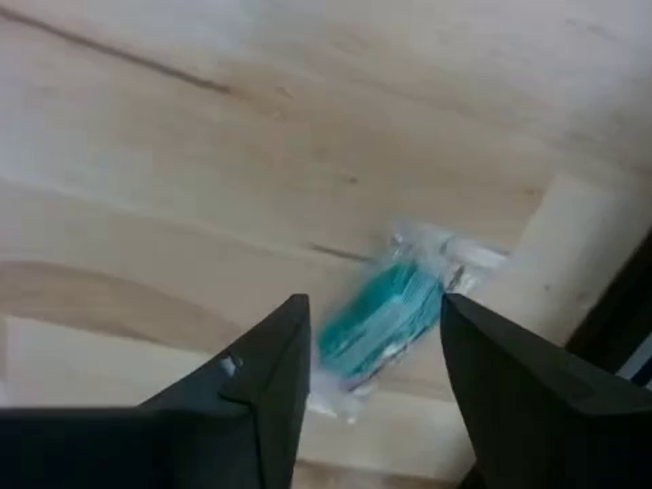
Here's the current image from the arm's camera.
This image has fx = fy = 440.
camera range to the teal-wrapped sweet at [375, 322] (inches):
5.6
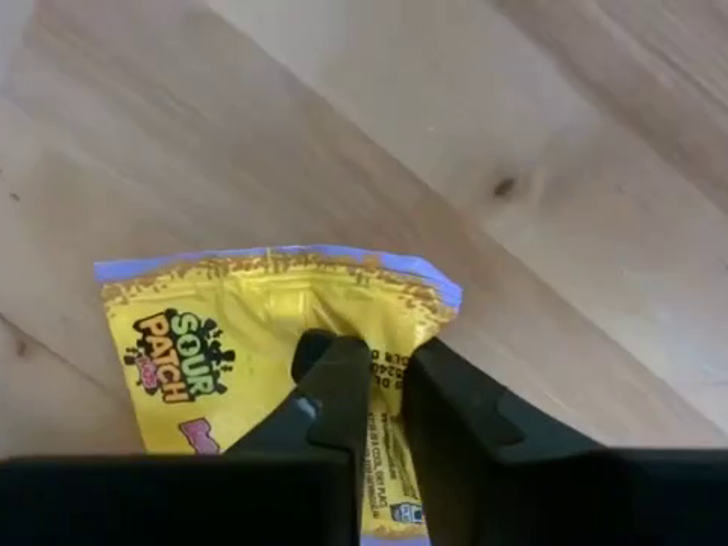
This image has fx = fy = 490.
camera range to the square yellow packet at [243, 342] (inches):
4.3
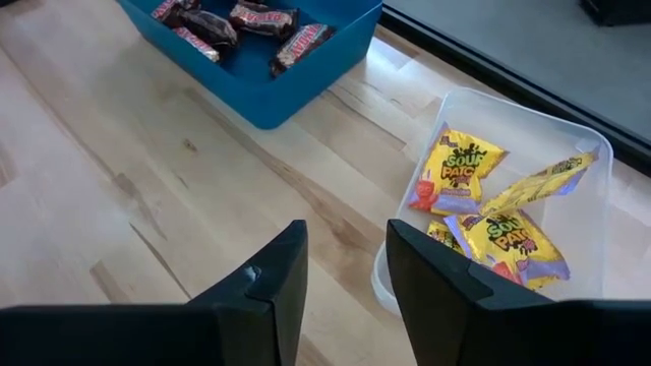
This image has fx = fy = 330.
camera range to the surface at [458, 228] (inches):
10.2
